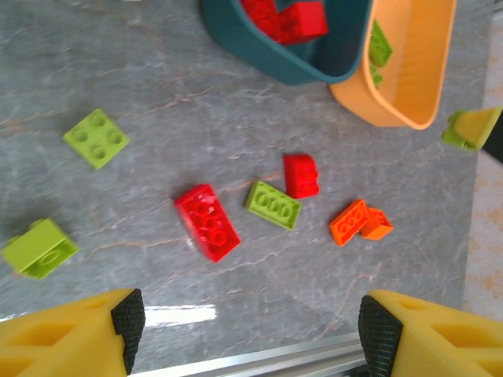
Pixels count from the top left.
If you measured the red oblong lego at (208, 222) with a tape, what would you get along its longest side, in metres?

0.067 m.

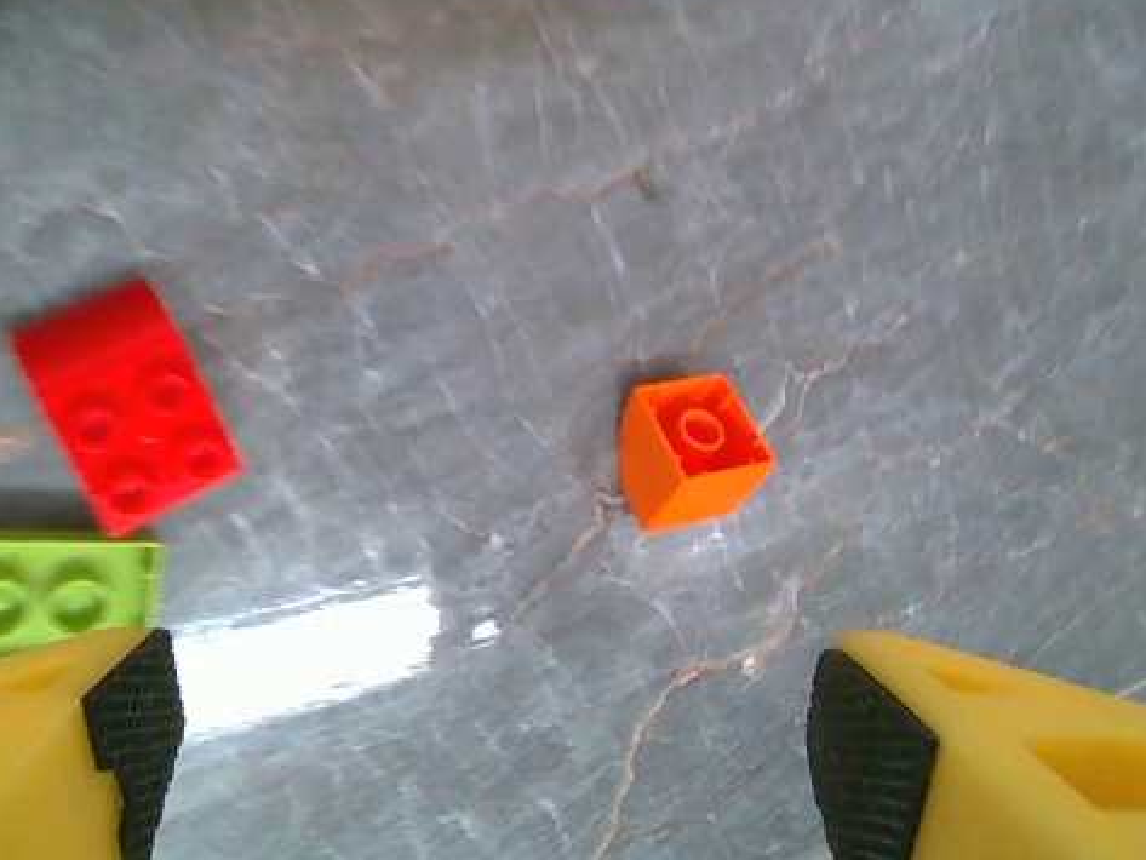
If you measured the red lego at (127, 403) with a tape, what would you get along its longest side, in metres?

0.051 m.

